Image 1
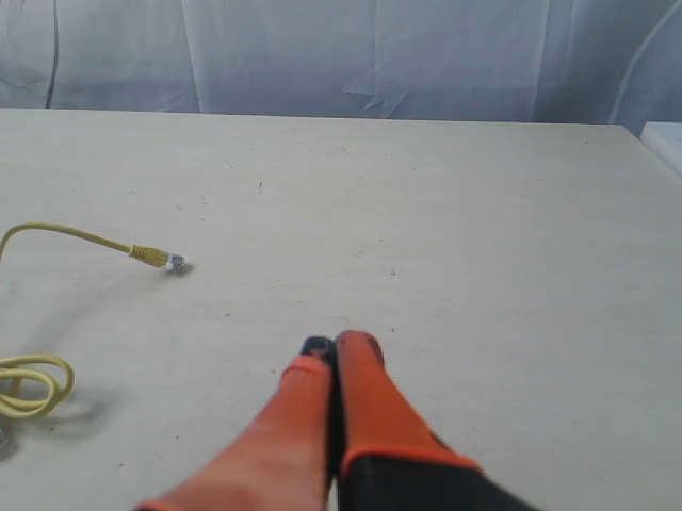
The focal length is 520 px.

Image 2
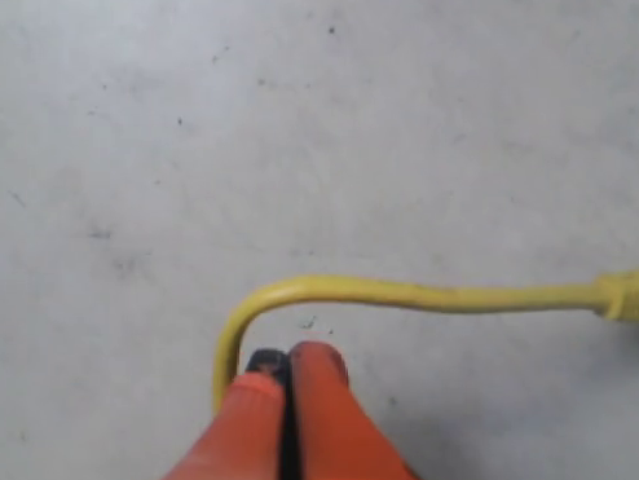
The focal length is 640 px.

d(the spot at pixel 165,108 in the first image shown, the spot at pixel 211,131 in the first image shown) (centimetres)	17.0
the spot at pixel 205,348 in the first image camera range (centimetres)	34.5
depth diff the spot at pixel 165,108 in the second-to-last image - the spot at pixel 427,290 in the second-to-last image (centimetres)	35.1
